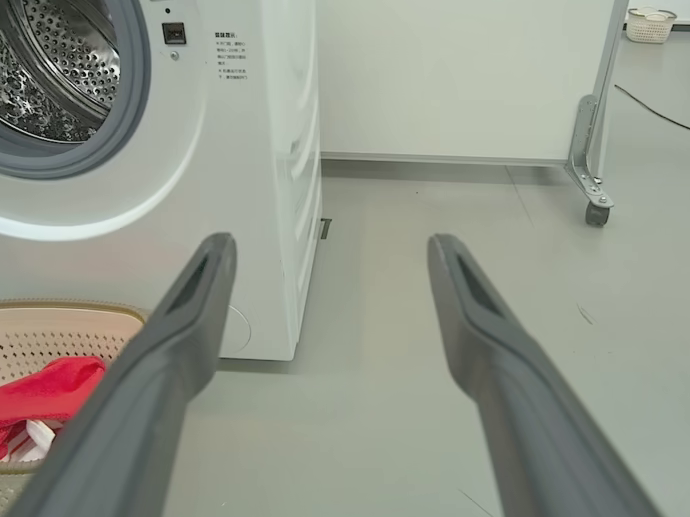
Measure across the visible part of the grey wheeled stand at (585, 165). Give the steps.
Physical span ~ 26.5 cm
Opposite edges: (578, 106), (594, 225)
Apparent span = sqrt((594 - 578)**2 + (225 - 106)**2) = 120 px
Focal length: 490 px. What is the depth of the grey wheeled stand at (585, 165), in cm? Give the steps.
Depth = focal length * physical span / apparent span = 490 * 26.5 / 120 = 108.2 cm
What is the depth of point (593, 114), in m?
1.06
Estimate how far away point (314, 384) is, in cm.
67.2
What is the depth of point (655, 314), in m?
0.78
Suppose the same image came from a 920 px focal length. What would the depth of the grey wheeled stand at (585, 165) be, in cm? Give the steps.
Depth = focal length * physical span / apparent span = 920 * 26.5 / 120 = 203.2 cm
